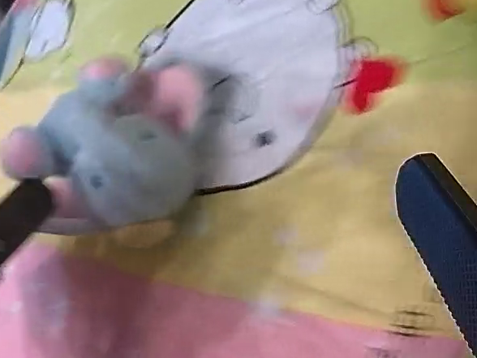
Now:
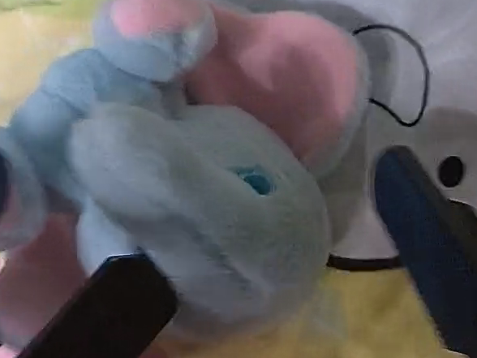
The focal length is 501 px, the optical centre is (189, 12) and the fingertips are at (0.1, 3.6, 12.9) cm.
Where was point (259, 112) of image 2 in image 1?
[163, 111]
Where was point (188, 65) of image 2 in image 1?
[118, 95]
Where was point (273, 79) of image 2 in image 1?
[165, 101]
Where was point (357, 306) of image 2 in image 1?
[215, 214]
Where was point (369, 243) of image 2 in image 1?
[220, 180]
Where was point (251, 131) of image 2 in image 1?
[151, 122]
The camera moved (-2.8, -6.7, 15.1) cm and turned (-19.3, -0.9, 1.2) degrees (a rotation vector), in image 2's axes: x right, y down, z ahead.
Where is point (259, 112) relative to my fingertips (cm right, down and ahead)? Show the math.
Match in image 1: (163, 111)
Lens distortion: small
Without the rotation = (163, 111) rotated by (19.3, 0.9, -1.2) degrees = (171, -59)
Shift in y = -59 - 112 = -171 px
Pixels from centre = -59 - 12 = -71 px
Depth = (focal length * move down - pixels from centre * move ahead) / shift = (501 * (-6.7) - (-71) * 15.1) / (-171) = (-3356.7 - (-1072.1)) / (-171) = -2284.6 / (-171) = 13.4 cm
Right of the camera = (x - centre x) * depth / focal length = (259 - 189) * 13.4 / 501 = 1.9 cm
Down from the camera = (y - centre y) * depth / focal length = (112 - 12) * 13.4 / 501 = 2.7 cm
Offset = (right, down, depth) - fingertips = (1.9, 2.7, 13.4) - (0.1, 3.6, 12.9) = (1.8, -0.9, 0.5) cm
Between the fingers? maybe
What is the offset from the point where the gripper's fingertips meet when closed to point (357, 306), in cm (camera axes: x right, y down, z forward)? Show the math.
Match in image 1: (215, 214)
Lens distortion: too large to triangulate
Depth by eye: about 12.0 cm
Right of the camera: about 4.8 cm
Down from the camera: about 8.4 cm
Offset = (right, down, depth) - fingertips = (4.8, 8.4, 12.0) - (0.1, 3.6, 12.9) = (4.7, 4.8, -0.9) cm
Between the fingers? no
